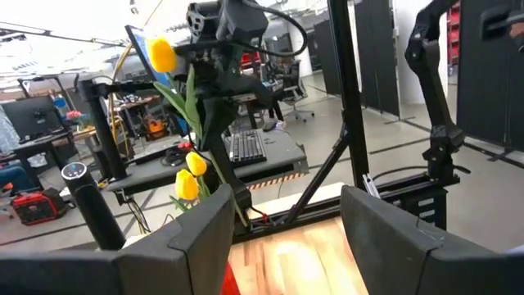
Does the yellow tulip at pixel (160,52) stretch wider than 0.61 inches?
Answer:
yes
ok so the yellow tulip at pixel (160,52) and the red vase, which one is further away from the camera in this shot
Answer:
the red vase
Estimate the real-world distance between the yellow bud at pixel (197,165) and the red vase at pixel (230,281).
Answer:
9.5 inches
